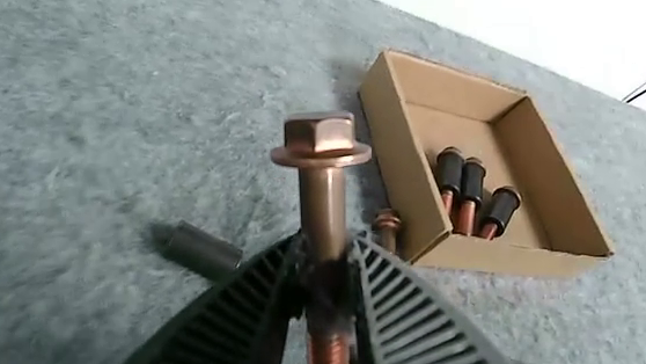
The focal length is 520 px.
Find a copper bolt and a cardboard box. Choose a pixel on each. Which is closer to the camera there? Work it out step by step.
Copper bolt: at (321, 145), depth ≈ 10.4 cm
Cardboard box: at (424, 106), depth ≈ 43.1 cm
Comparison: 10.4 < 43.1
Answer: copper bolt
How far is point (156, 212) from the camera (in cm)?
25.9
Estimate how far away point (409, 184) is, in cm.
32.5
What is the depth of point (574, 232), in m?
0.388
